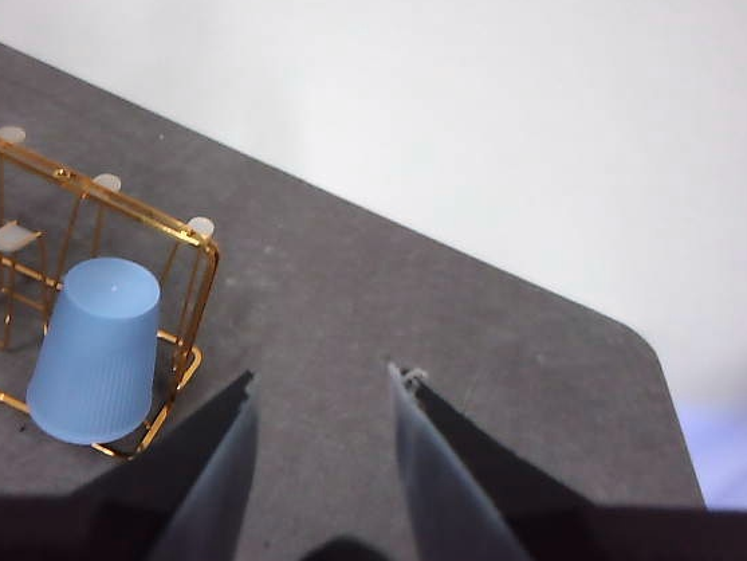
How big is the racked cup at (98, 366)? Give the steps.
Physical size ≈ 12.6 cm
Edges: (74, 443), (133, 262)
Size in the image = √((133 - 74)² + (443 - 262)²) = 190 px
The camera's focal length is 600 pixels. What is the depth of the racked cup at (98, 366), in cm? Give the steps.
Depth = focal length · physical size / size in the image = 600 · 12.6 / 190 = 39.8 cm
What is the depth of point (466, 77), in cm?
73.9
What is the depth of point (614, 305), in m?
0.871
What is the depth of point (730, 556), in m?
0.054
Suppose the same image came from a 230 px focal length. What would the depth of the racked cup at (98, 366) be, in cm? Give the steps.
Depth = focal length · physical size / size in the image = 230 · 12.6 / 190 = 15.3 cm
